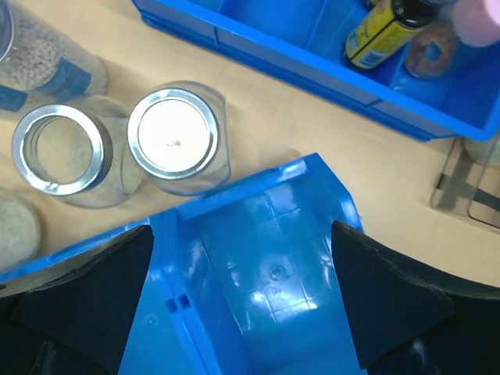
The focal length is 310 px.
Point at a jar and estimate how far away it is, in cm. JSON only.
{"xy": [177, 128], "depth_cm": 22.8}
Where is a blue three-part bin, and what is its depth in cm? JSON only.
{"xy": [240, 300], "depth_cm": 34.7}
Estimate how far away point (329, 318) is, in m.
0.353
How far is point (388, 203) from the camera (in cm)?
34.6
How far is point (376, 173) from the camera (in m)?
0.342
